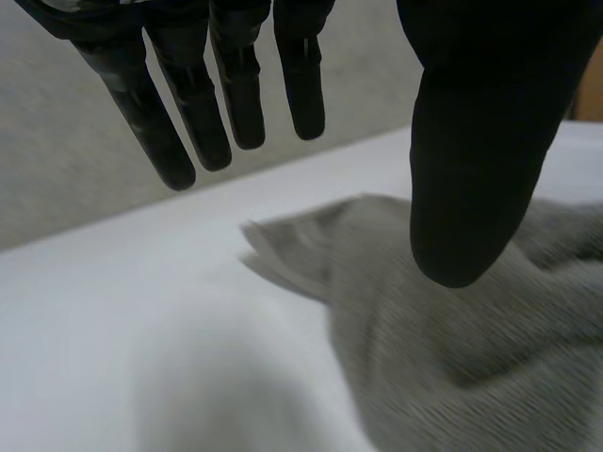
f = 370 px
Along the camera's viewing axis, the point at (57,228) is 62.9 centimetres out.
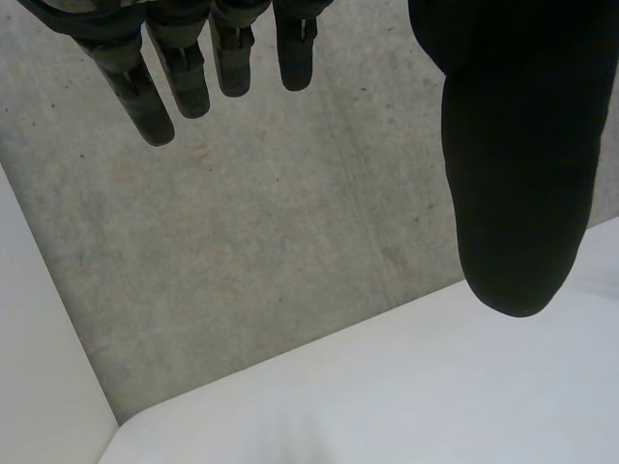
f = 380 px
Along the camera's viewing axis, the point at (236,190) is 70.2 centimetres out.
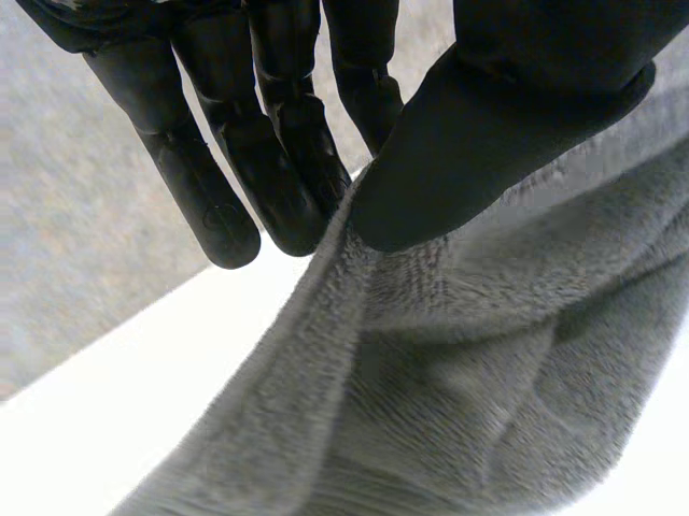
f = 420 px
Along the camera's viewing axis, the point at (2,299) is 56.9 centimetres out.
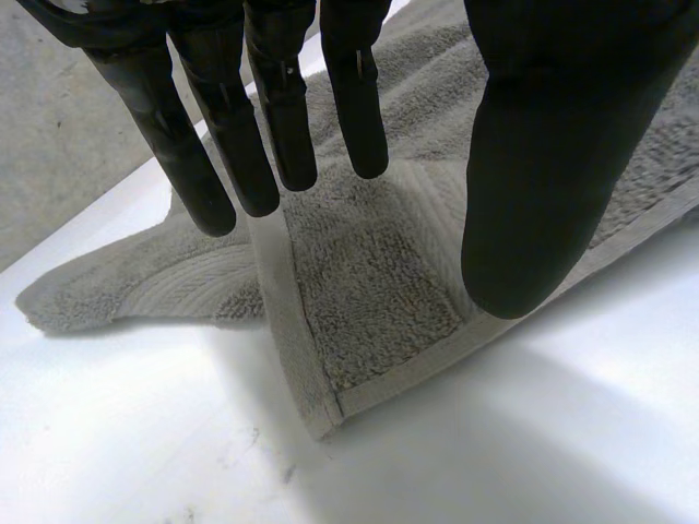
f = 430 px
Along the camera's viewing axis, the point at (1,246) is 55.7 centimetres out.
